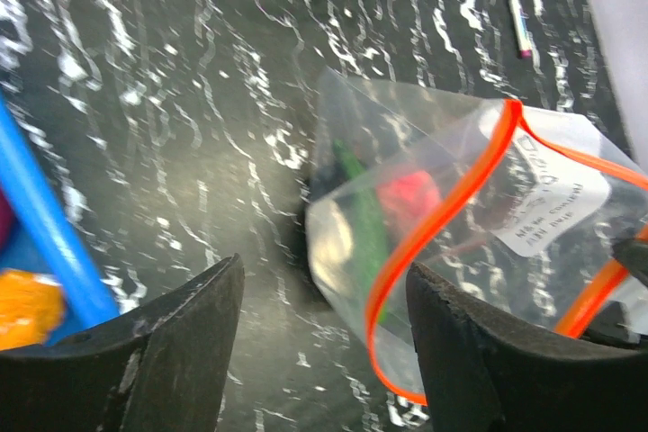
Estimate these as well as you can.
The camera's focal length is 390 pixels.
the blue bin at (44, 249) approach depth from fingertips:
1.3 inches.
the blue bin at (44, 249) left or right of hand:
Left.
